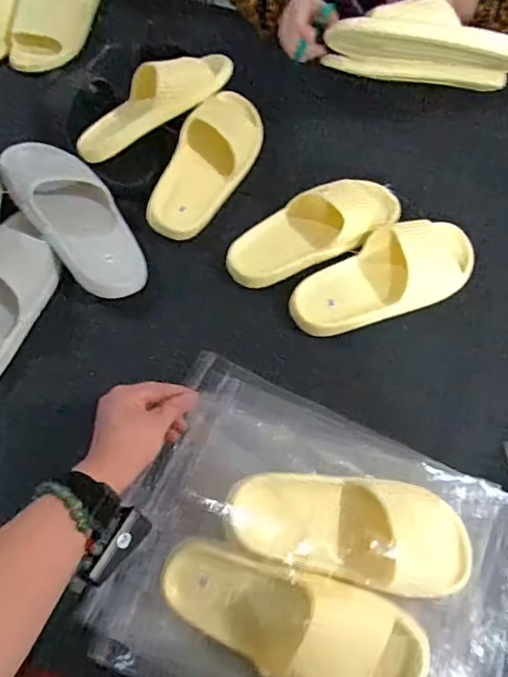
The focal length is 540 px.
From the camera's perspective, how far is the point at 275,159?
2.705ft

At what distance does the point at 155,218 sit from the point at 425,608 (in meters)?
0.57

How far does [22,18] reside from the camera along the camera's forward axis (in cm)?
90.8

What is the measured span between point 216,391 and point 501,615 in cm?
37.5

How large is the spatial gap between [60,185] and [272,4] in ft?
1.52

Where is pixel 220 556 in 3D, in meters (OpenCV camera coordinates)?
(-0.033, 0.213, 0.532)

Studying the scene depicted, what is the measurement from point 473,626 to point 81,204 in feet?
2.21

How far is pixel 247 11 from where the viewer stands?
88.4 cm

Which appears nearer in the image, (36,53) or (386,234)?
(386,234)

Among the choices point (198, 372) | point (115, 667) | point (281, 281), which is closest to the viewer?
point (115, 667)

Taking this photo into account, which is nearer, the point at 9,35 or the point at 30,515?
the point at 30,515

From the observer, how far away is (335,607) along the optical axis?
47.7 centimetres

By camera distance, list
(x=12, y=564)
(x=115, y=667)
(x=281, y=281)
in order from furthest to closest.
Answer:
(x=281, y=281) > (x=115, y=667) > (x=12, y=564)

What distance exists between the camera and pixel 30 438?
68.7 cm

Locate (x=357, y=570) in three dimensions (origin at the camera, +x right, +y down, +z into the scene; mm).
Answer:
(91, 203, 477)

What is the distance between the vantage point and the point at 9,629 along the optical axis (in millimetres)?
367

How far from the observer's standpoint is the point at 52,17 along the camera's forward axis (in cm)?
90.0

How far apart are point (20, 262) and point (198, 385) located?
277 mm

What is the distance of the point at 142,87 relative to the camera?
0.78 metres

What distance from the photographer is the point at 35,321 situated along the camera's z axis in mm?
695

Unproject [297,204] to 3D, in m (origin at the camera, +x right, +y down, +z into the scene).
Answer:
(0.058, -0.178, 0.720)

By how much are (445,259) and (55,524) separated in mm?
540

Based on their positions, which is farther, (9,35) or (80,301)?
(9,35)
